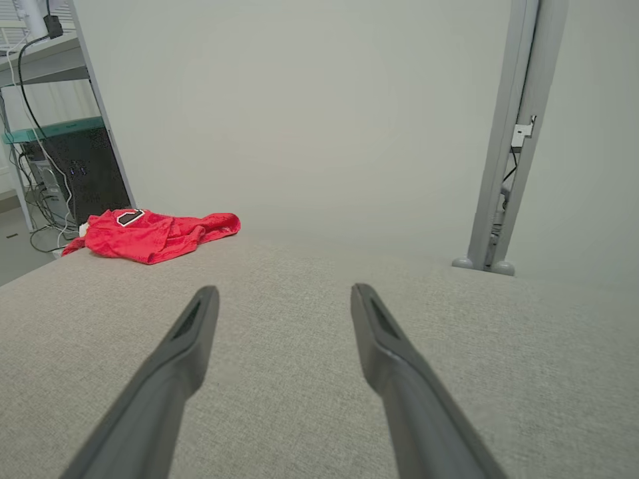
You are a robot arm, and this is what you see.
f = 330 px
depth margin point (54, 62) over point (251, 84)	0.25 meters
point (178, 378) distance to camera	0.07 meters
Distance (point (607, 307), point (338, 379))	0.28 meters
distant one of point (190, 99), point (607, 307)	point (190, 99)
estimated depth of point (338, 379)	0.24 meters
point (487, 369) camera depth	0.25 meters
